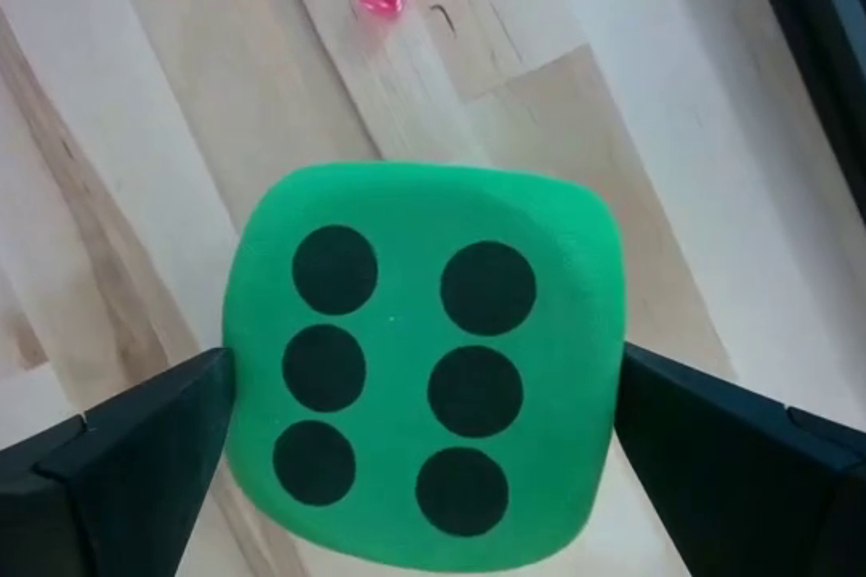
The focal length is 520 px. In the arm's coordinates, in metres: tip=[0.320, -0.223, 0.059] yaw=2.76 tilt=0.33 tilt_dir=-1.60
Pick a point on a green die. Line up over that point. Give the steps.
Green die: pixel (424, 314)
Where the gripper would land: (430, 376)
Offset right in the picture ≈ -0.001 m
Offset up in the picture ≈ 0.015 m
Picture right, in the arm's axes = (cos(yaw), sin(yaw)) = (cos(2.76), sin(2.76)) = (-0.928, 0.372)
Picture up, in the arm's axes = (-sin(yaw), cos(yaw)) = (-0.372, -0.928)
Move = offset right * picture right + offset up * picture up = -0.001 * (-0.928, 0.372) + 0.015 * (-0.372, -0.928) = (-0.005, -0.014) m
Goal = tip + move = (0.320, -0.223) + (-0.005, -0.014) = (0.315, -0.237) m
Length of the move = sqrt((-0.005)^2 + (-0.014)^2) = 0.015 m
Lined up already (within 0.02 m)? 0.015 < 0.02, so yes
